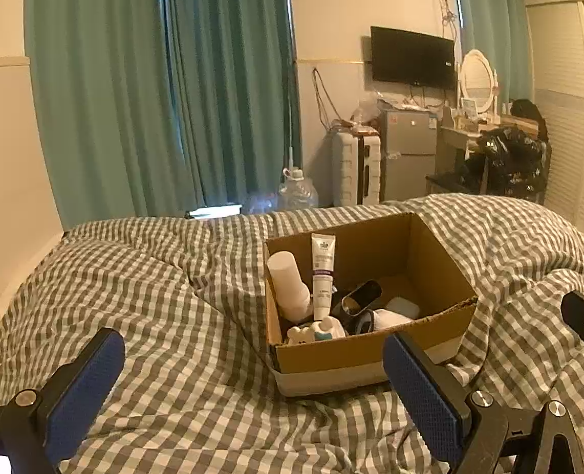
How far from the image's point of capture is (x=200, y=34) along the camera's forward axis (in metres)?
1.893

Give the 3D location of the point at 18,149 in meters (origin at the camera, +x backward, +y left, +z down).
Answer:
(-0.497, 0.621, -0.208)

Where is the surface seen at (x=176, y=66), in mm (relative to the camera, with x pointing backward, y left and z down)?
(-1949, 809, -1260)

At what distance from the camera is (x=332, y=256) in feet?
1.340

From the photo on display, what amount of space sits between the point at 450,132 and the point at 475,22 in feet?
3.577

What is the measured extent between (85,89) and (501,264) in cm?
132.9

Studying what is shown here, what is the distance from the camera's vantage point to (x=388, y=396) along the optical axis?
28.8 cm

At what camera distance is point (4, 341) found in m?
0.314

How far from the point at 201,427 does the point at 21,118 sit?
77.8 centimetres

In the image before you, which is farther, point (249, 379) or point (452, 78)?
point (452, 78)

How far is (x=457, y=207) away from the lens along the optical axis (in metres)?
0.540

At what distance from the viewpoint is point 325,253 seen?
40.5 cm

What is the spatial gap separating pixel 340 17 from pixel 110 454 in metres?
2.522

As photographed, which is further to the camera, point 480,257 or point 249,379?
point 480,257

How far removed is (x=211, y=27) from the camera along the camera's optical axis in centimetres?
188.1

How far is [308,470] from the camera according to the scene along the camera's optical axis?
8.23 inches

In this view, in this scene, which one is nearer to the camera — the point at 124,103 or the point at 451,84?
the point at 124,103

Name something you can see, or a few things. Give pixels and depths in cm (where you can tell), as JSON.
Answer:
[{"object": "white tube", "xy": [323, 273], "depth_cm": 39.5}, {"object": "water jug", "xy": [297, 194]}, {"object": "open cardboard box", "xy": [445, 266], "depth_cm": 34.3}, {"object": "wall TV", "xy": [412, 56], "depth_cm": 196.1}, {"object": "white bottle", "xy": [289, 284], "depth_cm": 36.6}, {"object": "oval mirror", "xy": [478, 79]}]
